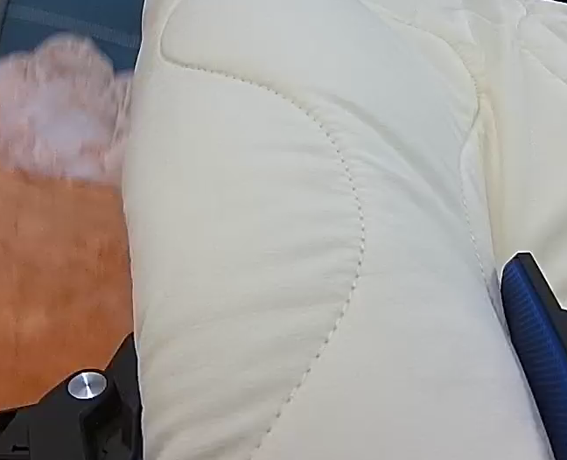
what is distance between pixel column 392, row 426 and pixel column 118, row 303
Report lengths in cm. Just the number.
85.0
Which of pixel column 33, row 442 and pixel column 0, row 133 is at the front, depth-wise?
pixel column 33, row 442
Find the depth of pixel column 2, row 150. Report lengths in cm. Just the number.
123.4
how far between pixel column 218, row 358 and pixel column 33, row 442
Report lengths in cm. Just the number.
3.2
what is distance between pixel column 2, row 150 and pixel column 0, row 133
Report lengths in cm. Just the number.
5.2
please estimate depth for pixel column 218, row 358
Report lengths in cm. Just the number.
7.9
Depth check: which is nearer the camera, pixel column 118, row 303 or pixel column 392, row 426?
pixel column 392, row 426
I want to know how far pixel column 87, row 400 is from the camera. Report lengths in cm. Just the number.
7.9
